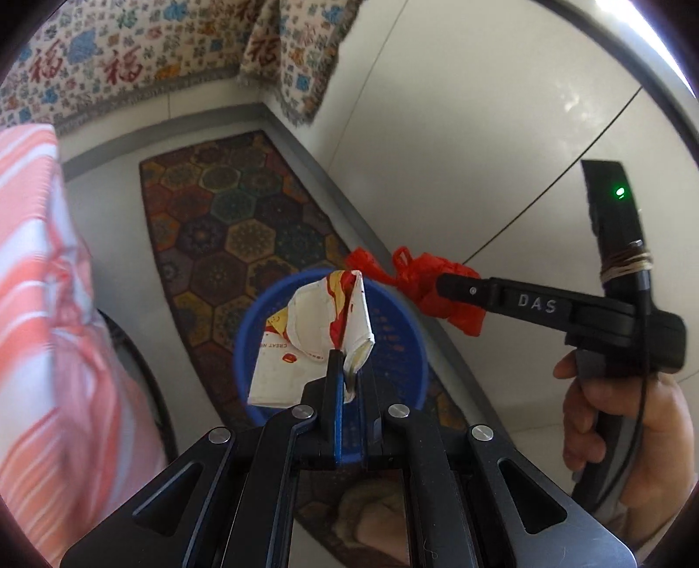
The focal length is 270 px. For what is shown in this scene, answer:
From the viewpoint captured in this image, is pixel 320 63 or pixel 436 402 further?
pixel 436 402

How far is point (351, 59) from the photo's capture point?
15.90 inches

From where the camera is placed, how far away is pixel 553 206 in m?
0.294

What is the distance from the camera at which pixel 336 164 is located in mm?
611

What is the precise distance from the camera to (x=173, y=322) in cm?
45.8

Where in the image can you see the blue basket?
[393,323]

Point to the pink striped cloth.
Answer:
(39, 271)

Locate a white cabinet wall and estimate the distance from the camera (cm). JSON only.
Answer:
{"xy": [481, 131], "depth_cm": 33.1}

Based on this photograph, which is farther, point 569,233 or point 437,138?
point 437,138

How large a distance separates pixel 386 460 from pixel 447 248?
48.5 centimetres

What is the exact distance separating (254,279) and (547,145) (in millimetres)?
606

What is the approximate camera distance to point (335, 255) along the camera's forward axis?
0.668 m

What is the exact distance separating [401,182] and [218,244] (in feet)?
1.395

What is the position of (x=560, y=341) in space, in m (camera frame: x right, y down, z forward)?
(0.356, 0.086, 0.336)

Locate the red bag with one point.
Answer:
(420, 280)

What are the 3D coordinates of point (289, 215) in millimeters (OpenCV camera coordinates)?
(-149, -195, 674)

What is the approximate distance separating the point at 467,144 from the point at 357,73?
27.6 cm

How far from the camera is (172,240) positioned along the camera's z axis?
1.716 ft

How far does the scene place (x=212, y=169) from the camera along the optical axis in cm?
64.6

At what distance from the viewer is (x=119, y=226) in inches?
18.67
